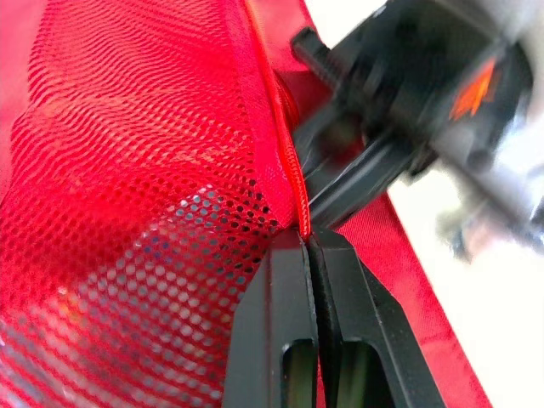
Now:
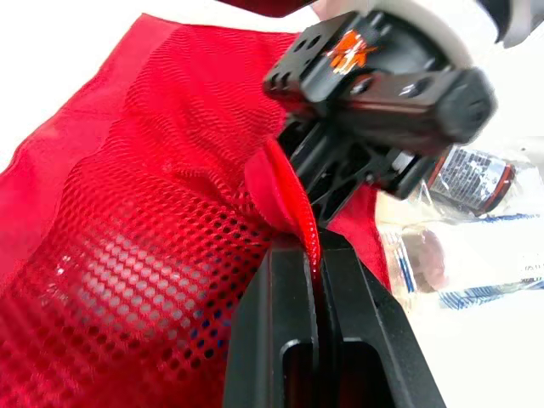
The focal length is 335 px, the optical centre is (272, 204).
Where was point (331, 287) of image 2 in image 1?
on the gripper
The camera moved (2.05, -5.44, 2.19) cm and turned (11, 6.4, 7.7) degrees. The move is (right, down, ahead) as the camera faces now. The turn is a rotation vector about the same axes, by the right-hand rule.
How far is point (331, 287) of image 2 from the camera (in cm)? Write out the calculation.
Match in image 1: it moves with the camera, so can't triangulate
Estimated depth ≈ 6.4 cm
